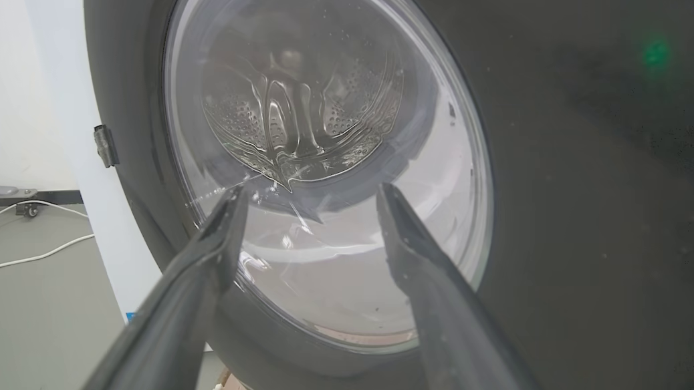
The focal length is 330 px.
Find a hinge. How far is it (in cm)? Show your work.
Location: (105, 145)
Edge pixels: (99, 125), (111, 165)
Span in pixels = √((111 − 99)² + (165 − 125)²) = 42 px
Physical span ≈ 4.7 cm
Depth = focal length × physical span ÷ span in pixels = 330 × 4.7 ÷ 42 = 36.9 cm
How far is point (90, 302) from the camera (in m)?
0.726
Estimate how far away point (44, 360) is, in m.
0.601
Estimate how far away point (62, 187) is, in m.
1.023
